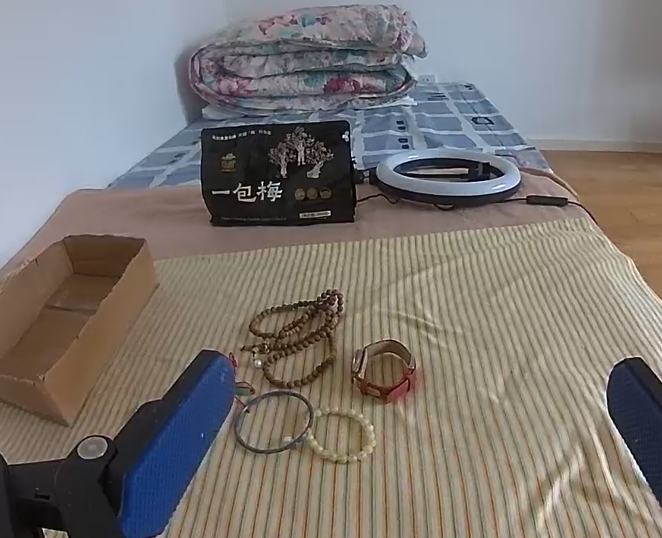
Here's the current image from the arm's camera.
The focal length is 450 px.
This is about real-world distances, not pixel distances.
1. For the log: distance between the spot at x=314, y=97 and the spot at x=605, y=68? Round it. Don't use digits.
one hundred thirty centimetres
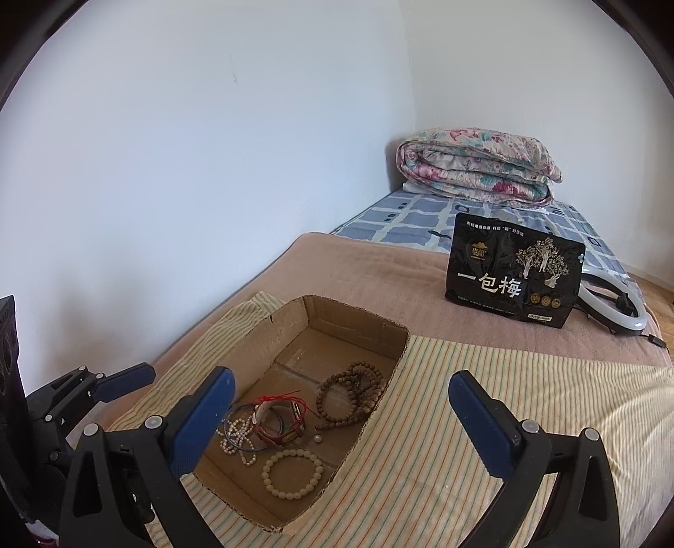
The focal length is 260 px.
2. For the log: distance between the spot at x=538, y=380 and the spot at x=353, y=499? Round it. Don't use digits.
twenty-seven centimetres
